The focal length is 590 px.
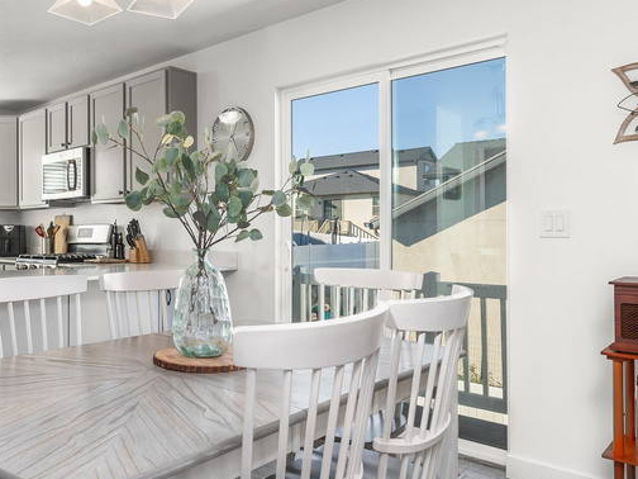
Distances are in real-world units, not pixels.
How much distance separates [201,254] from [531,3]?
6.87ft

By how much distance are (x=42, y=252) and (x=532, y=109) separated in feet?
14.2

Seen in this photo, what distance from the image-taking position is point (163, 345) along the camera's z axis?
1.94 meters

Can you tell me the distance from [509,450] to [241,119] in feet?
7.93

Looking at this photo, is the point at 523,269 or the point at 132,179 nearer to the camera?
the point at 523,269

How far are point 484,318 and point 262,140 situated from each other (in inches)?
66.2

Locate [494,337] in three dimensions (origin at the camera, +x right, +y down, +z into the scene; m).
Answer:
(0.83, 0.49, 3.23)

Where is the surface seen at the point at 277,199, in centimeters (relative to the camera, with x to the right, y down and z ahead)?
(-13, -11, 164)

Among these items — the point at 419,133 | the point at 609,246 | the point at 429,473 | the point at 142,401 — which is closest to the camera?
the point at 142,401

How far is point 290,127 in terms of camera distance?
3.81 metres

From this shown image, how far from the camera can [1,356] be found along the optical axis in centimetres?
168

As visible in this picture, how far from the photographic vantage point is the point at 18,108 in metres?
5.54

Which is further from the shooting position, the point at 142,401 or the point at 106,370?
the point at 106,370

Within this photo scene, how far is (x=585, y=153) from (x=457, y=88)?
73 cm

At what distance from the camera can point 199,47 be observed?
4105 mm

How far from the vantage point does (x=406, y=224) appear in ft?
11.2

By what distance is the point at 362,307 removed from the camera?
2609 millimetres

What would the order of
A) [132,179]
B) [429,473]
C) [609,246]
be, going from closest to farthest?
1. [429,473]
2. [609,246]
3. [132,179]

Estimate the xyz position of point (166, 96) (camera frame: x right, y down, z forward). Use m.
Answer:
(-1.06, -0.98, 3.91)

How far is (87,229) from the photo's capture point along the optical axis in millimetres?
4749

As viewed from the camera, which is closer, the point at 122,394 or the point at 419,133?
the point at 122,394

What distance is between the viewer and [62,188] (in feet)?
15.0

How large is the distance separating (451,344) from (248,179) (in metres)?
0.66
